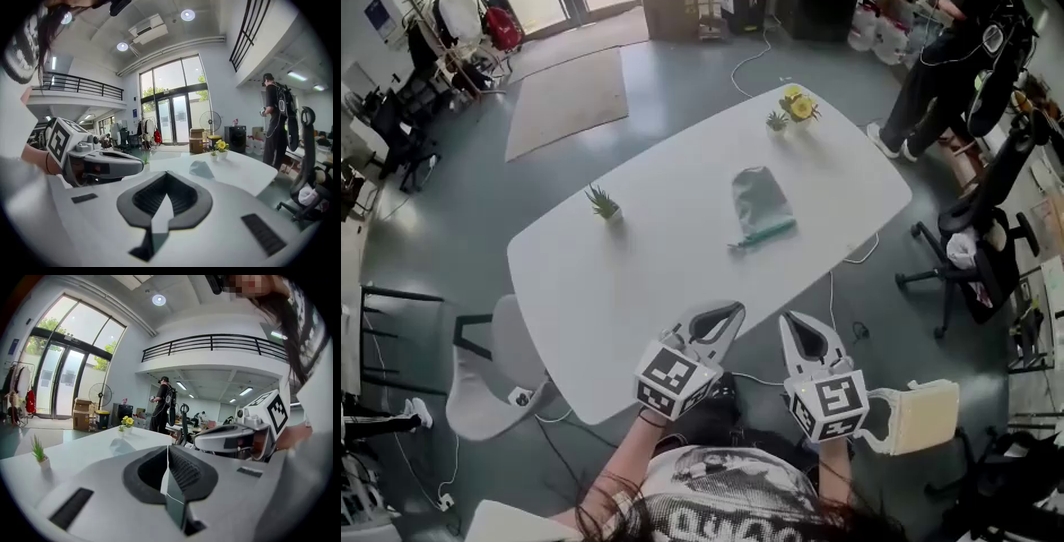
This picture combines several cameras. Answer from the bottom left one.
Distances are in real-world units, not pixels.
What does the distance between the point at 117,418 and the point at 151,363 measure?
2361 millimetres

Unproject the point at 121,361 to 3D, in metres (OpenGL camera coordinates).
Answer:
(-1.829, 1.856, -2.658)

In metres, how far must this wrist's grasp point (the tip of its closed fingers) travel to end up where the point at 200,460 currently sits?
0.06

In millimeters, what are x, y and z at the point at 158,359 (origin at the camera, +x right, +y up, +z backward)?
(-306, 1784, -2652)

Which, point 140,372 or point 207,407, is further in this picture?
point 207,407

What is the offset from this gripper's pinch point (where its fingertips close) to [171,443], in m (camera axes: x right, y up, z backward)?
(0.028, -0.250, -0.524)

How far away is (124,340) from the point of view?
2.47m

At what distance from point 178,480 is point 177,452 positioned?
0.118 feet

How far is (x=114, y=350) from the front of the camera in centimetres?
242.5

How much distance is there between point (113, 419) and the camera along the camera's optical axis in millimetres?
2433

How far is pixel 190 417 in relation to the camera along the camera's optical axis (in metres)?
5.57

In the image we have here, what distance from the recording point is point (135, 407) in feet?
11.69

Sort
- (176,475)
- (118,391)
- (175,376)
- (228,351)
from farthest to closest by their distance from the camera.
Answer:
(175,376)
(118,391)
(228,351)
(176,475)

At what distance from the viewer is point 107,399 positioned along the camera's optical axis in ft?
7.86

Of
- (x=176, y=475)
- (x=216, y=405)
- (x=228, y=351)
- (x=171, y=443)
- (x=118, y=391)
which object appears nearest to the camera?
(x=176, y=475)

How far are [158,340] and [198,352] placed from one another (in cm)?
222.8

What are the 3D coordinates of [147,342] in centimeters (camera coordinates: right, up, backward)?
(-101.7, 337.0, -331.4)

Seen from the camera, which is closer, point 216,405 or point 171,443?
point 171,443

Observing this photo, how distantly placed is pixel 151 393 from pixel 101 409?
2.75 meters

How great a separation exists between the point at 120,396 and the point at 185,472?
11.291ft

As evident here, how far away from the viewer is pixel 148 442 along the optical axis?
0.58m

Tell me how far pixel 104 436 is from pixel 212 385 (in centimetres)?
449.4

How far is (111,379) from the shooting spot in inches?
98.25

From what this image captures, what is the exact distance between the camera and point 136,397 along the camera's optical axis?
353.1cm

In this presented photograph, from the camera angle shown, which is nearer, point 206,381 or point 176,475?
point 176,475

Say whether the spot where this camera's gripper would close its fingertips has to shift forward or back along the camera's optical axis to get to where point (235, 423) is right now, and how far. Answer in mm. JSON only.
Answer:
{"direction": "forward", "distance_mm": 33}

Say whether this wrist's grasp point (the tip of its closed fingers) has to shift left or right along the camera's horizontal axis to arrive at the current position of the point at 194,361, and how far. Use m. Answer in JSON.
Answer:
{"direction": "right", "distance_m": 0.759}
